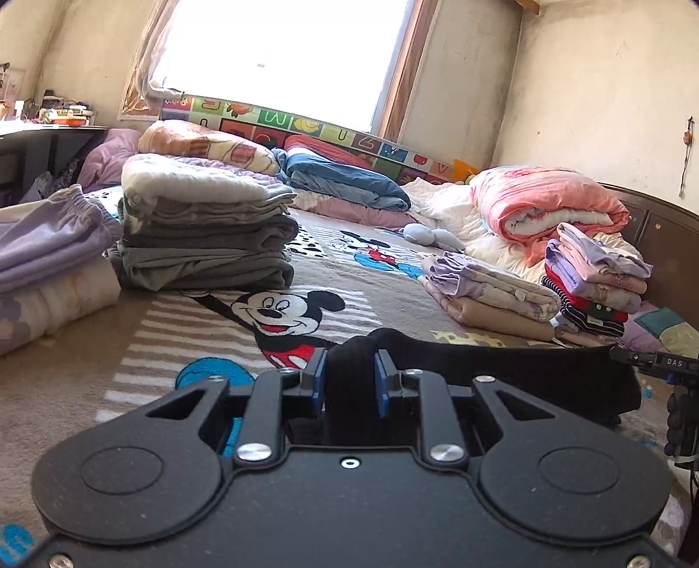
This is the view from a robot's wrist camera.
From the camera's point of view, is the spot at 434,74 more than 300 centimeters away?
No
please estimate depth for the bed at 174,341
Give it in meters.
0.273 meters
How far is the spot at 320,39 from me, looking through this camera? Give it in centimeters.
145.5 centimeters
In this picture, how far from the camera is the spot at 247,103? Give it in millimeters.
1370 millimeters
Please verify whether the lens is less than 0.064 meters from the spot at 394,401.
No
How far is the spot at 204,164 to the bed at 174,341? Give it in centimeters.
100.4 centimeters
